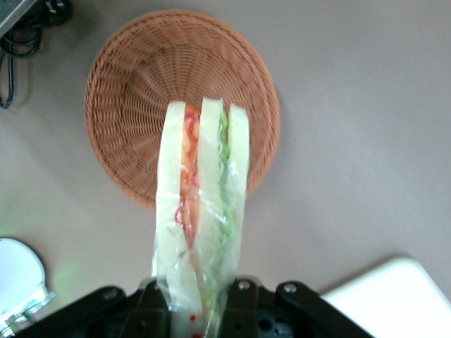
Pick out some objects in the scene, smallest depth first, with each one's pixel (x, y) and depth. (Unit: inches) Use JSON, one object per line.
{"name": "brown wicker basket", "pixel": [157, 59], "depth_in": 16.2}
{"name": "white rectangular object", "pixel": [398, 298], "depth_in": 18.1}
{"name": "round white object", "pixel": [22, 276], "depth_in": 22.4}

